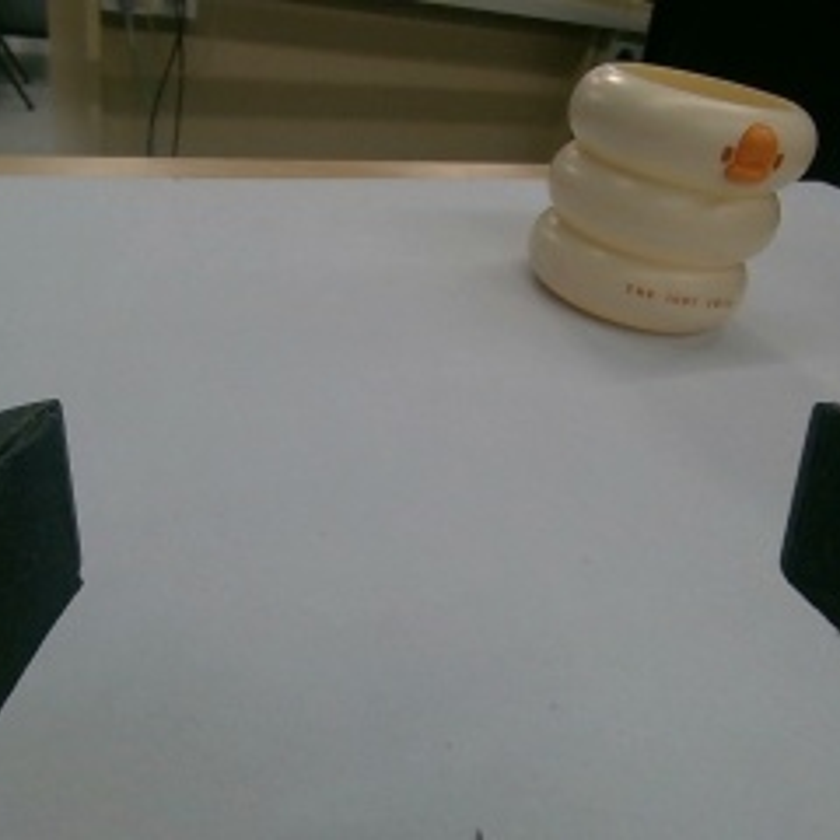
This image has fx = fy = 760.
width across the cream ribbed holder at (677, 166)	100 mm
